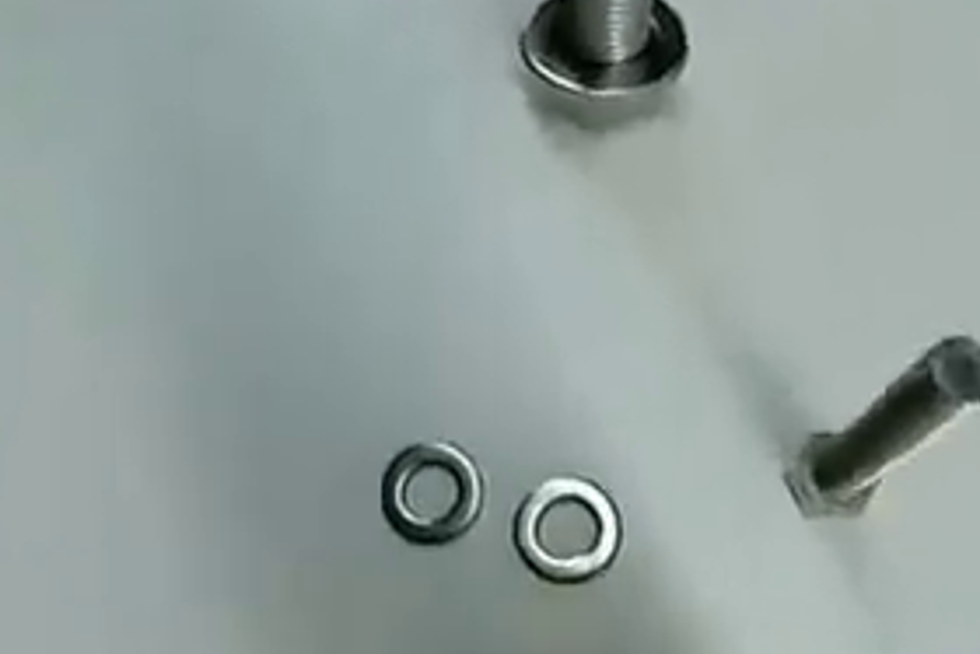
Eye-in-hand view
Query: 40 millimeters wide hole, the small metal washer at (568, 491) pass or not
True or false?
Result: True
